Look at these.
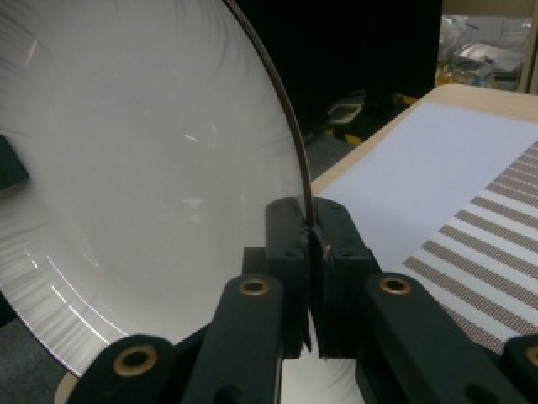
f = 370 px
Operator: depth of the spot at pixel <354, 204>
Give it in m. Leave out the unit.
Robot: 0.355
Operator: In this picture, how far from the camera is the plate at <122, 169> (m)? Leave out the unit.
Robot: 0.163
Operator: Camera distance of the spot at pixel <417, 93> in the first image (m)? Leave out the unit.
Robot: 1.464
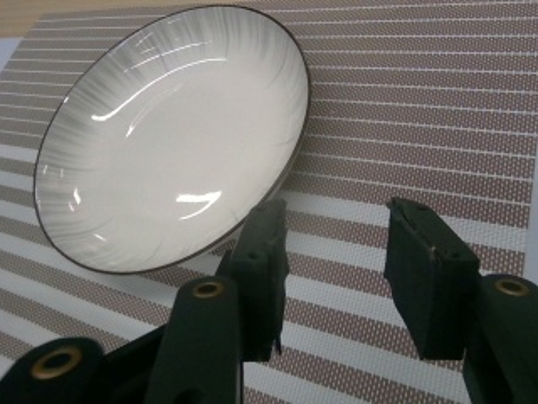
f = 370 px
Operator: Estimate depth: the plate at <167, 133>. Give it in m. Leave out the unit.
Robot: 0.256
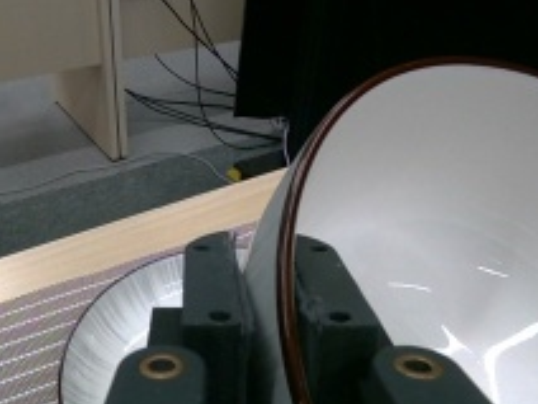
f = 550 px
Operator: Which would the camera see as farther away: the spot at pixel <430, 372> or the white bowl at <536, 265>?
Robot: white bowl at <536, 265>
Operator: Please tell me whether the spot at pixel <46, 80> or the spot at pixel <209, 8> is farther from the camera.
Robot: spot at pixel <46, 80>
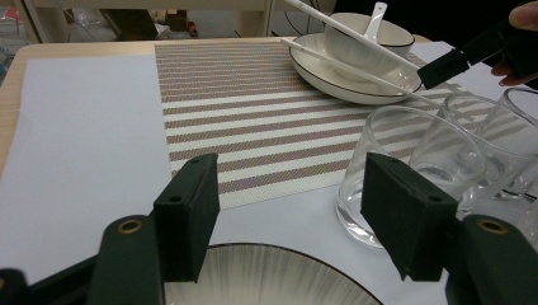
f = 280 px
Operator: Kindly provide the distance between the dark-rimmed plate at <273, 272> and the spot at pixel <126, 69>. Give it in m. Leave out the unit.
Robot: 0.309
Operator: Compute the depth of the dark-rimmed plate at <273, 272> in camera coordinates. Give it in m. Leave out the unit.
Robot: 0.154
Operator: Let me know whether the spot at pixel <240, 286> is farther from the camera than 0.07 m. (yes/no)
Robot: Yes
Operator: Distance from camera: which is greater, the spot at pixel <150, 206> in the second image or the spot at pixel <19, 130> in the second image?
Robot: spot at pixel <19, 130> in the second image
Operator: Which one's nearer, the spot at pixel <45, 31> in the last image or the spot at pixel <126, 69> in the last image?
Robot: spot at pixel <126, 69> in the last image
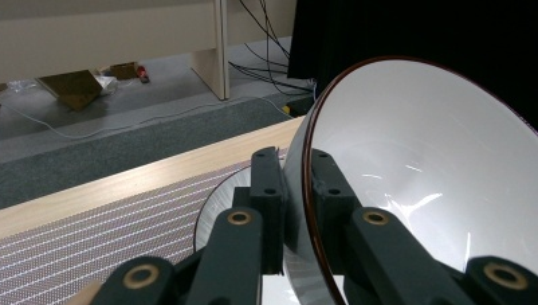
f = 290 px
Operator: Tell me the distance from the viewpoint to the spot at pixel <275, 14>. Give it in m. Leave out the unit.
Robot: 1.603
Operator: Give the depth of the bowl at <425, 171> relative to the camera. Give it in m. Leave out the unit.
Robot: 0.178
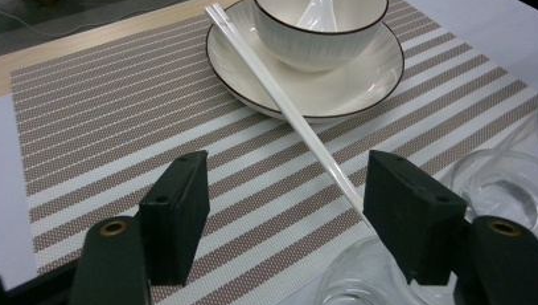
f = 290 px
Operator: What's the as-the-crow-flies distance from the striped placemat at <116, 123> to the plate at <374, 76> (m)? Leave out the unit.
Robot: 0.242
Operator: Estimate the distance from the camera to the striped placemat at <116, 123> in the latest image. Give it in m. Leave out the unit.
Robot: 0.244
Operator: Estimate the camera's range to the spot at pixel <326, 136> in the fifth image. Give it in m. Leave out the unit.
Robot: 0.162
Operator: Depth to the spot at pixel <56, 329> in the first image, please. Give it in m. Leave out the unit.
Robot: 0.174
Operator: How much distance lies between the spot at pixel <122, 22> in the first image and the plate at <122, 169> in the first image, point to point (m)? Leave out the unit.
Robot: 0.062
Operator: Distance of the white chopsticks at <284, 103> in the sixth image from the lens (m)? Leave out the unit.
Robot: 0.214
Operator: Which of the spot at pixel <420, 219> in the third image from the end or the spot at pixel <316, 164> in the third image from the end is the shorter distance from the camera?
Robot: spot at pixel <420, 219> in the third image from the end
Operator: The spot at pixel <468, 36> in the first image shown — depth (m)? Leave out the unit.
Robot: 1.935
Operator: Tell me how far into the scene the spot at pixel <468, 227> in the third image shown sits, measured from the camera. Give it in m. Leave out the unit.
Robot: 0.184
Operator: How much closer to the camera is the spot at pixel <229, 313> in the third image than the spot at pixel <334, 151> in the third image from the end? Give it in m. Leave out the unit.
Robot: 0.201
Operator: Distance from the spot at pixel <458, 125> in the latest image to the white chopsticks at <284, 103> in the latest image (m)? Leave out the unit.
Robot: 0.172
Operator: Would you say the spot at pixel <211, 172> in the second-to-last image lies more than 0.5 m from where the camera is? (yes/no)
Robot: No
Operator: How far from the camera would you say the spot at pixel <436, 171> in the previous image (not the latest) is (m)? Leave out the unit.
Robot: 0.177
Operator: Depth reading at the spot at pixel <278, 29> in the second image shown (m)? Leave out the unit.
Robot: 0.218
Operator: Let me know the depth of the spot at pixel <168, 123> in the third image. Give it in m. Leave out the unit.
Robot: 2.031
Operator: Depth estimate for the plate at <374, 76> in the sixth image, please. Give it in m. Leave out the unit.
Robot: 0.277
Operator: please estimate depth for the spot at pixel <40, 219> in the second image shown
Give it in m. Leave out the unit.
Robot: 0.223
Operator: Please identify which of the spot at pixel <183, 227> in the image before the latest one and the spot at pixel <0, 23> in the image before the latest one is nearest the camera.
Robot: spot at pixel <183, 227> in the image before the latest one
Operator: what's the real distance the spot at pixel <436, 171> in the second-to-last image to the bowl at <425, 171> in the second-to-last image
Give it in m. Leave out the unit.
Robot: 0.006
